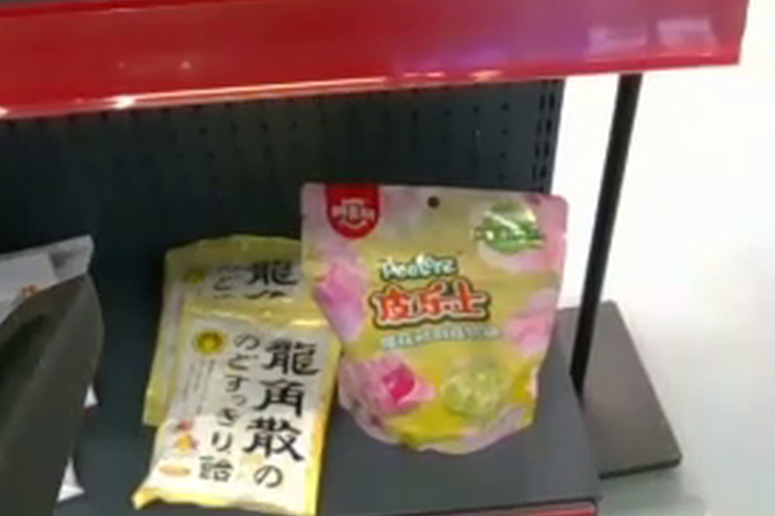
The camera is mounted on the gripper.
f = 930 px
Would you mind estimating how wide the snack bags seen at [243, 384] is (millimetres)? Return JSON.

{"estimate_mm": 118}

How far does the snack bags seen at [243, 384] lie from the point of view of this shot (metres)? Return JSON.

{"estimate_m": 0.715}

